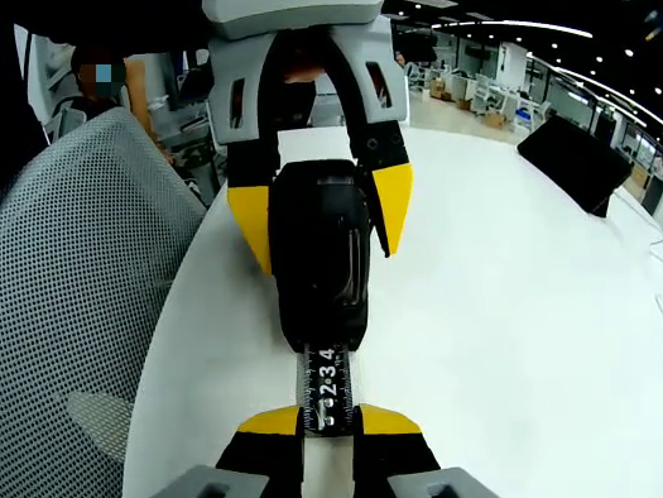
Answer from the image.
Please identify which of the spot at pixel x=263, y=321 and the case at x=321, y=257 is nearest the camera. the case at x=321, y=257
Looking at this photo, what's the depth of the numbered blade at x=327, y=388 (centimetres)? 11.5 centimetres
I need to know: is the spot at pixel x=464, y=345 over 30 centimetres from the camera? no
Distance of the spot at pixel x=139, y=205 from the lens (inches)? 8.4 inches
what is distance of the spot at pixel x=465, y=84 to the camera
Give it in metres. 3.373 metres
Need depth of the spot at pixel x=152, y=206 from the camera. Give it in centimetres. 22.6 centimetres
